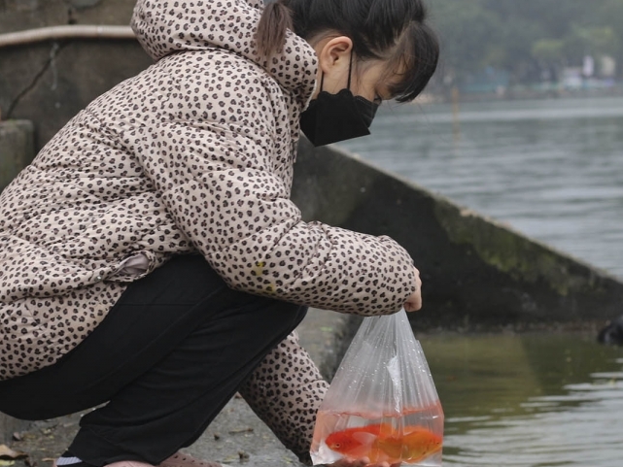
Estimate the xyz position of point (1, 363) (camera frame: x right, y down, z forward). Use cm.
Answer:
(-52, 22, 247)

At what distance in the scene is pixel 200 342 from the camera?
250 centimetres

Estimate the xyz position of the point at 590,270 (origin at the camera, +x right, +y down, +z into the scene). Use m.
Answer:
(1.26, 0.17, 6.52)

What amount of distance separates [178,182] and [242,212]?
122 millimetres

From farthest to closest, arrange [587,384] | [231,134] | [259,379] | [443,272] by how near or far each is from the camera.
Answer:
[443,272] → [587,384] → [259,379] → [231,134]

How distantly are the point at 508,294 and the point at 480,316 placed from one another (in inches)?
6.4

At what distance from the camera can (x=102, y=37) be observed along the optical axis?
5.87m

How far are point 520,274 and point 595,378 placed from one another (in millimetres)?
1151

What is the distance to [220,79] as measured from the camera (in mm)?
2411

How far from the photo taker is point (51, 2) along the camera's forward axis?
5961 millimetres

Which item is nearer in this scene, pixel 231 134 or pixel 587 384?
pixel 231 134

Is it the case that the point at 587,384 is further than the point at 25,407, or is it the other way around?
the point at 587,384

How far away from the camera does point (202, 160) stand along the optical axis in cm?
235

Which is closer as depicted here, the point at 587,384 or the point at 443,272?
the point at 587,384

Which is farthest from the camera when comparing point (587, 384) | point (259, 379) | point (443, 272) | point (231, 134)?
point (443, 272)

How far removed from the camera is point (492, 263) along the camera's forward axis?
6.45m

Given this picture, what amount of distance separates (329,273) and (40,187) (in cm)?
51

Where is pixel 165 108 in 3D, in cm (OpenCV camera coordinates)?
(-24, -21, 241)

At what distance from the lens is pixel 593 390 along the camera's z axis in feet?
16.9

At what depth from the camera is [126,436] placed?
8.46 feet

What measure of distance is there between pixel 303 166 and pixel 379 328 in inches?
138

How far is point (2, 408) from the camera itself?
2614 millimetres

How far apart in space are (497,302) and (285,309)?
407 cm
